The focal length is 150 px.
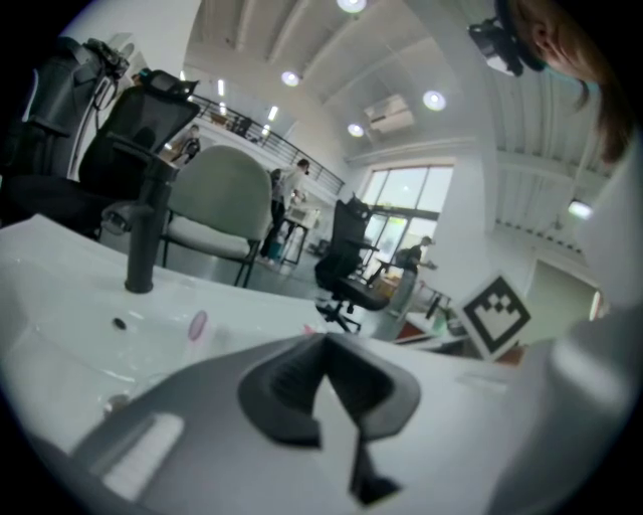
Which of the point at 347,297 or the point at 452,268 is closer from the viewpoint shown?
the point at 347,297

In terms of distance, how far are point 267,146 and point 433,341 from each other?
5.927 m

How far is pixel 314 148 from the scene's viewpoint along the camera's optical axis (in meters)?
4.798

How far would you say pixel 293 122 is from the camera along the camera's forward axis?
420.8 centimetres

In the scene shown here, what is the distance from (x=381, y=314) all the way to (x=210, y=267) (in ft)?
7.442

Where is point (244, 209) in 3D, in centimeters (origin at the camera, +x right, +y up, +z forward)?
(-27.9, 17.0, 49.3)

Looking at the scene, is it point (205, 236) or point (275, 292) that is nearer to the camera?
point (205, 236)

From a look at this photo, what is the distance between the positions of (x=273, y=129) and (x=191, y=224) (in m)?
5.552

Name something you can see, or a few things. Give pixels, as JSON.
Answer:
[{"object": "black faucet", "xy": [147, 226]}]

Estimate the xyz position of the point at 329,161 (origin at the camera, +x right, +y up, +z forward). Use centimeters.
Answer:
(23.4, 365.1, 519.8)

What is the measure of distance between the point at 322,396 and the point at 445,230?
3.736 m

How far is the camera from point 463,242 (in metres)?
2.361

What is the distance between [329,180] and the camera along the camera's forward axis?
5497mm

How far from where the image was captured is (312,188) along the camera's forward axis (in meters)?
5.110

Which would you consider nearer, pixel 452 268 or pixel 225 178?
pixel 225 178

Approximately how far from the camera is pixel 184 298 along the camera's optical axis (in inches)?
7.01

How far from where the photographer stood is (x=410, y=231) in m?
3.811

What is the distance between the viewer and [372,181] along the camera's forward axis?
5.415 metres
